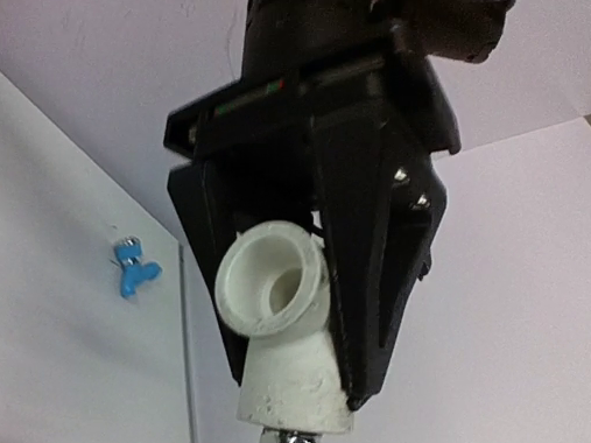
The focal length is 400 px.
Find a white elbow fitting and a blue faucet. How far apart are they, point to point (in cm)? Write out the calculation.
White elbow fitting: pixel (274, 279), depth ≈ 11.8 cm
Blue faucet: pixel (128, 251), depth ≈ 56.6 cm
Difference across the image ≈ 17.6 cm
Depth difference = 56.6 - 11.8 = 44.8 cm
Straight-line distance = √(difference across the image² + depth difference²) = √(17.6² + 44.8²) = 48.1 cm
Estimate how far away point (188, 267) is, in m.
0.82
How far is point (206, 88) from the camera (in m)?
0.53
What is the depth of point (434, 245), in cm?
63.8
